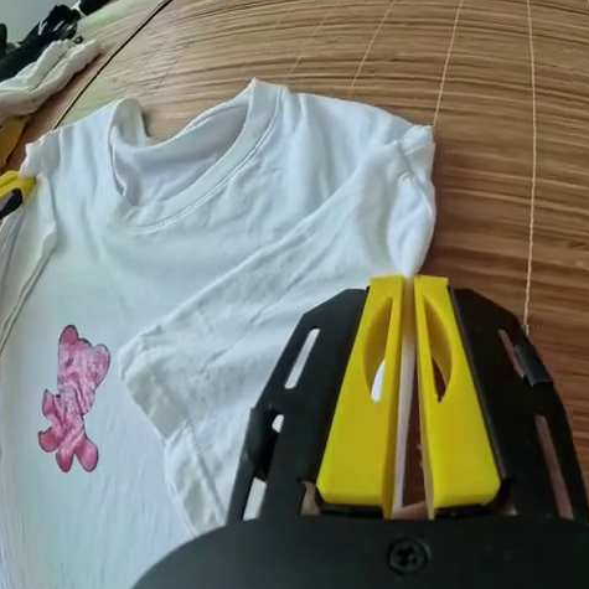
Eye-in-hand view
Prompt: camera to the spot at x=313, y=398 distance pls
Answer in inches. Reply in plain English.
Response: The camera sees the spot at x=313, y=398 at a depth of 3.1 inches.

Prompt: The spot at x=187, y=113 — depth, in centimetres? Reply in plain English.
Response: Relative to the camera, the spot at x=187, y=113 sits at a depth of 27.8 centimetres.

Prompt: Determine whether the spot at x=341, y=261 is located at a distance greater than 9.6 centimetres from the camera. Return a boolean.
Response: True

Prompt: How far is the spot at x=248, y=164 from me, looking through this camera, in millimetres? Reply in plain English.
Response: From the lens, the spot at x=248, y=164 is about 214 millimetres away.

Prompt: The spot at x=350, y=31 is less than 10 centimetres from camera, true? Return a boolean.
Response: False

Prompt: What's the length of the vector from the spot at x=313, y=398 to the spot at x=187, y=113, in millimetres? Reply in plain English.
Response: Straight-line distance, the spot at x=313, y=398 to the spot at x=187, y=113: 284 millimetres.

